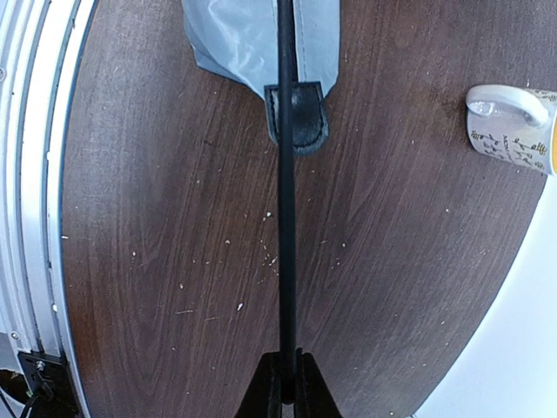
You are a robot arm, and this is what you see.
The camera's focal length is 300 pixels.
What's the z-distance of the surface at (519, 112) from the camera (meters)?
About 0.211 m
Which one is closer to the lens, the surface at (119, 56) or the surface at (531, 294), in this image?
The surface at (119, 56)
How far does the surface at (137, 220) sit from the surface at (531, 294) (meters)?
About 0.667 m
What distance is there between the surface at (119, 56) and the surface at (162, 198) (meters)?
About 0.122 m
